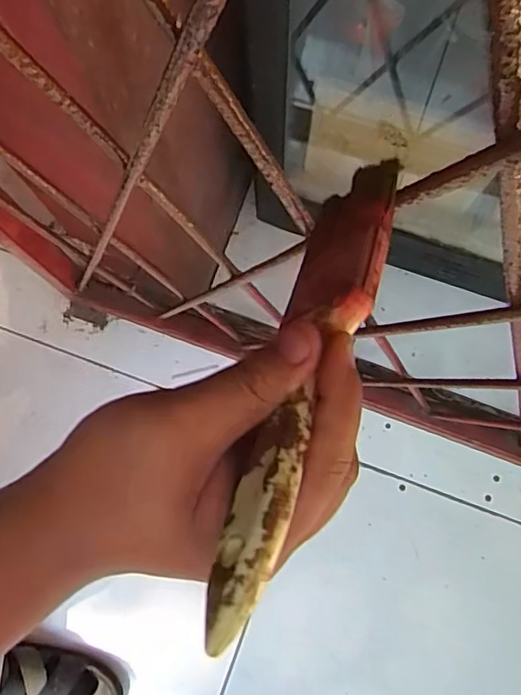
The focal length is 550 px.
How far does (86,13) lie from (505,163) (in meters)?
0.250

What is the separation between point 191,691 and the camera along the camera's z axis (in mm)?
738

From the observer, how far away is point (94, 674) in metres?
0.726

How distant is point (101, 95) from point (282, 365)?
26.4 cm

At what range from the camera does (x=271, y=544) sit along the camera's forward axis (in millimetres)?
157

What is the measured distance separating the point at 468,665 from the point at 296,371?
0.704 m

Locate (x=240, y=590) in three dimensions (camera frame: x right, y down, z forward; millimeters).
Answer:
(-6, 66, 152)

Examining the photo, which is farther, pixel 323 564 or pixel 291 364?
pixel 323 564

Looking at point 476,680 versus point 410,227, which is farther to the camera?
point 476,680

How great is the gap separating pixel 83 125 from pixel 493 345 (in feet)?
1.981

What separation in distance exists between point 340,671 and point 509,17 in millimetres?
785

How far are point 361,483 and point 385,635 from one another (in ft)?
0.646

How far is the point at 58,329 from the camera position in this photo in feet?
2.788

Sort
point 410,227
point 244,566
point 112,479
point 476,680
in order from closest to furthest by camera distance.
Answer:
1. point 244,566
2. point 112,479
3. point 410,227
4. point 476,680

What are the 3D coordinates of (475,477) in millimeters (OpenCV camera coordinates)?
(297, 179, 766)

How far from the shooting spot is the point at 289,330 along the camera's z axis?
186 millimetres

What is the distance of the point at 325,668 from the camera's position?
2.418 ft

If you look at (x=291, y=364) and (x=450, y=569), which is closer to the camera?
(x=291, y=364)

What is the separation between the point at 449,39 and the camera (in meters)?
0.566

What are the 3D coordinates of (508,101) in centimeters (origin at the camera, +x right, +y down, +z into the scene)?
(7.5, -7.5, 16.9)

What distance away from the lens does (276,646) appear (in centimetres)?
75.2

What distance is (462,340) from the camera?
75.3 centimetres

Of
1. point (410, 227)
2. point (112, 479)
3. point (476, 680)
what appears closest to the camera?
point (112, 479)
